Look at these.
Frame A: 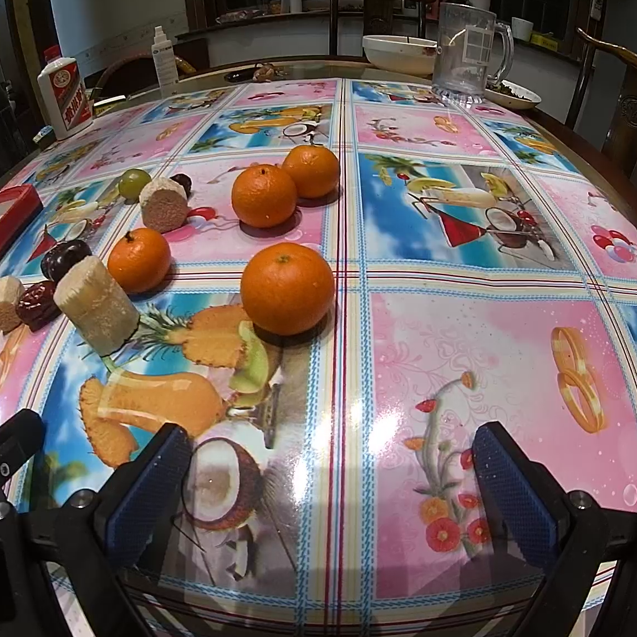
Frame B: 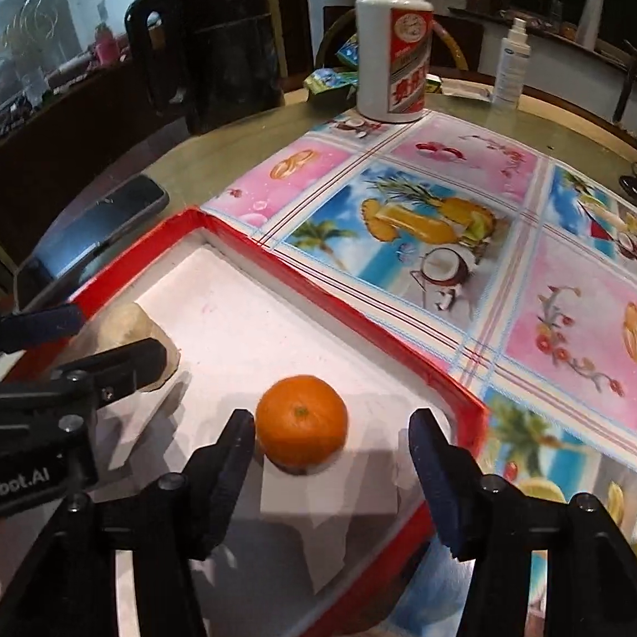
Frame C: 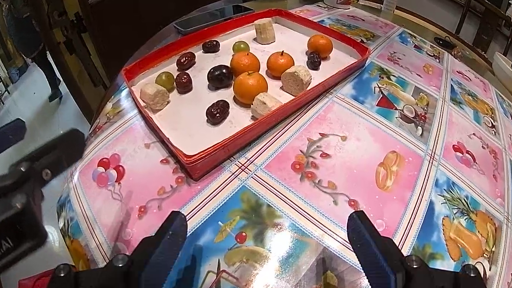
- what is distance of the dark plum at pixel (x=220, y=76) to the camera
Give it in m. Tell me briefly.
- 0.243 m.
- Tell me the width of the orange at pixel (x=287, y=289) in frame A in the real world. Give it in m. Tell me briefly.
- Around 0.036 m, I'd say.
